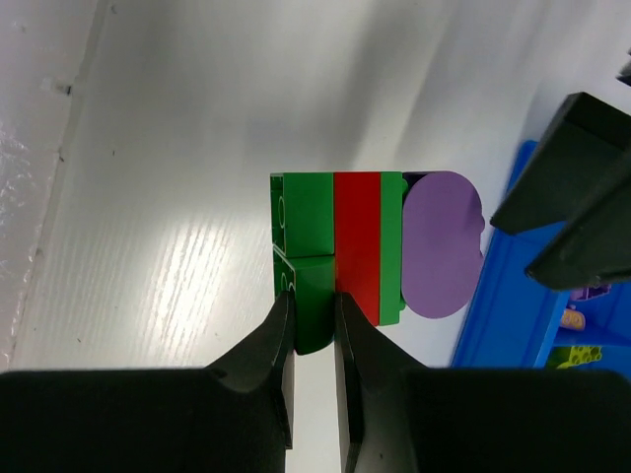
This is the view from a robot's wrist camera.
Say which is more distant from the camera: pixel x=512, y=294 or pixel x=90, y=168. Pixel x=512, y=294, it's more distant.
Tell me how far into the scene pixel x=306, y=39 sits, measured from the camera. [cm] About 25.5 centimetres.
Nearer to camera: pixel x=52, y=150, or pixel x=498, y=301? Pretty sure it's pixel x=52, y=150.
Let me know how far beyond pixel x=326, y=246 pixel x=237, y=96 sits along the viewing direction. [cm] 10.5 centimetres, approximately.
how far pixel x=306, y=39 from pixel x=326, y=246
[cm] Approximately 17.5 centimetres.
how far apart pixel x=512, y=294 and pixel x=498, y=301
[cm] Around 1.7 centimetres.
